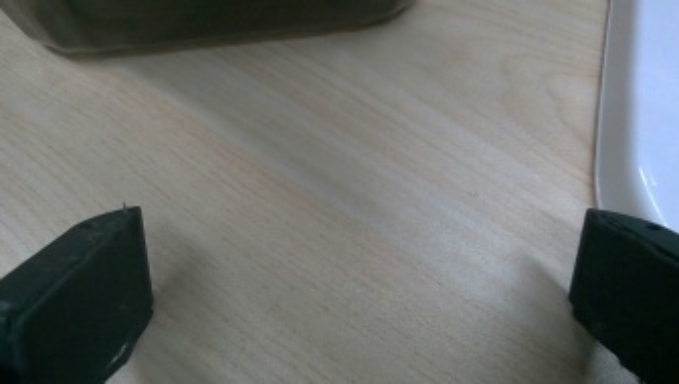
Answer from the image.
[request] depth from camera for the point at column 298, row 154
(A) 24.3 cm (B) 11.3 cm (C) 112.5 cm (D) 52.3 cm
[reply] (B) 11.3 cm
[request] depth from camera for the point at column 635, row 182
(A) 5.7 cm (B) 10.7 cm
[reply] (B) 10.7 cm
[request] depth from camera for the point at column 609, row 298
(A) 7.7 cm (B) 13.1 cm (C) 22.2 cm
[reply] (A) 7.7 cm
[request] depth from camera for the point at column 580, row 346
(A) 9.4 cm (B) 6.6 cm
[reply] (A) 9.4 cm
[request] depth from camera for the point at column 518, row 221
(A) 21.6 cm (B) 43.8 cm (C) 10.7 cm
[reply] (C) 10.7 cm
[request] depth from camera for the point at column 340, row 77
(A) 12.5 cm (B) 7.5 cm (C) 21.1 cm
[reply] (A) 12.5 cm
